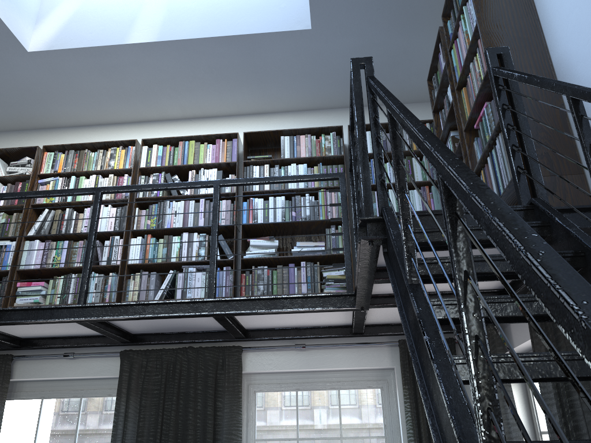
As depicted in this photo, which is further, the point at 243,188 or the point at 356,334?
the point at 243,188

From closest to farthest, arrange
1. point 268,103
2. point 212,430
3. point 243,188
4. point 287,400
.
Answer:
1. point 212,430
2. point 287,400
3. point 243,188
4. point 268,103

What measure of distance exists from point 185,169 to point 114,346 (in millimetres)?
1539

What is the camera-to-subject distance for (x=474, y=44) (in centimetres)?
265

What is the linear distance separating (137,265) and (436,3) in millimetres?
2961

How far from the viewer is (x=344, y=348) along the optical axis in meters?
3.85

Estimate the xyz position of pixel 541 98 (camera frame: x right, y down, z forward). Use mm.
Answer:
(1098, -457, 2287)

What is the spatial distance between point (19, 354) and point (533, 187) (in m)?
3.93

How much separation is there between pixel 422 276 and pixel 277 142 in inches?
119

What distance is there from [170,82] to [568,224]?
351 centimetres

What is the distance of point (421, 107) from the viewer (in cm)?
470

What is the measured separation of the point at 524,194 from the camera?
2041 mm

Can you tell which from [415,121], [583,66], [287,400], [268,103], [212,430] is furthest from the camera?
[268,103]

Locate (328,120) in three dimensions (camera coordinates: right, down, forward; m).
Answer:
(0.31, -0.75, 4.73)

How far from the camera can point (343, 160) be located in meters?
4.30

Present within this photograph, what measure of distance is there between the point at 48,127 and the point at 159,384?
2753mm

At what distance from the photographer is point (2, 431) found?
3.95 m

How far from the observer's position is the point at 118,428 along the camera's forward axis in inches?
144

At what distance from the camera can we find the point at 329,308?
303cm

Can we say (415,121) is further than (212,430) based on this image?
No

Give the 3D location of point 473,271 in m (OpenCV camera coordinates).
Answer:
(0.29, 0.11, 0.83)

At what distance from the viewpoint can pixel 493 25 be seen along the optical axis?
2.49 meters

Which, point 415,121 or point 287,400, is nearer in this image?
point 415,121
